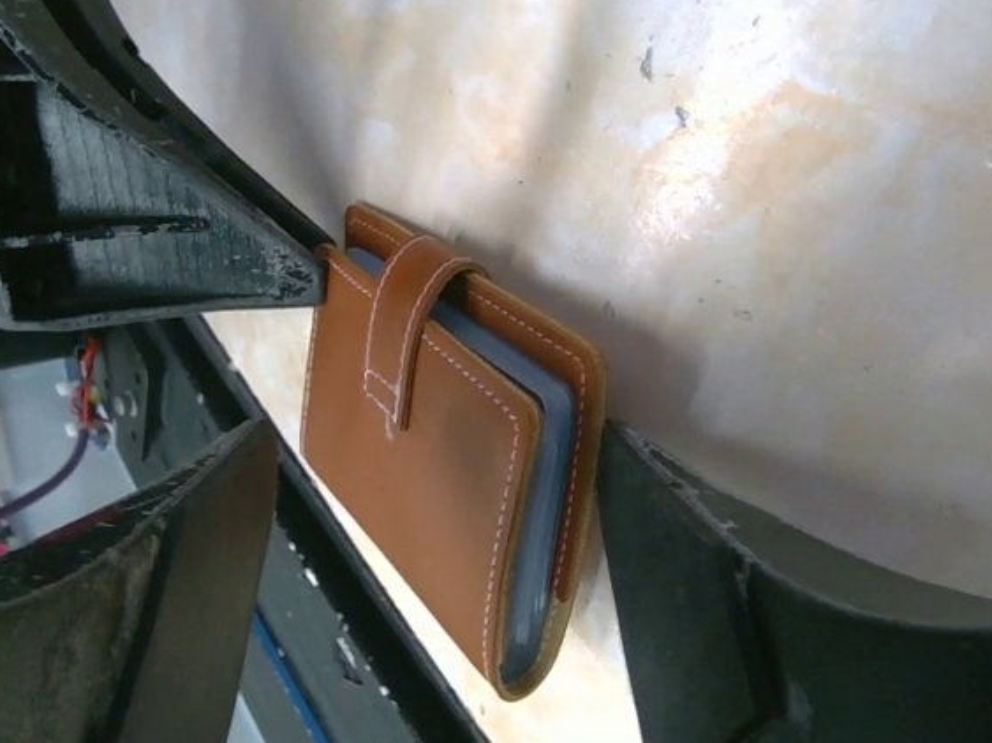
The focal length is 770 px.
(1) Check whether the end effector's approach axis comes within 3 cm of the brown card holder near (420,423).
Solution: Yep
